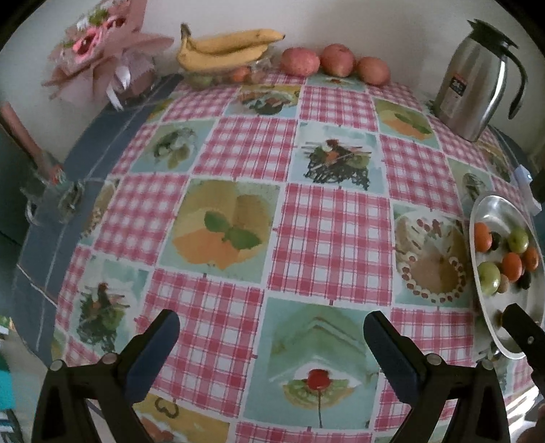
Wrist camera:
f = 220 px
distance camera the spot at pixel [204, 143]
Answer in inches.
12.0
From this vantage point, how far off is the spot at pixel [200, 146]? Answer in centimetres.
30.3
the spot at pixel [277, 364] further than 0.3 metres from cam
no
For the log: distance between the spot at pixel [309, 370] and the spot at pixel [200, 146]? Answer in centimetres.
31.2
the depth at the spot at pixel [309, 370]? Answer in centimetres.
15.9
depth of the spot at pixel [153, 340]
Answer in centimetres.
7.0
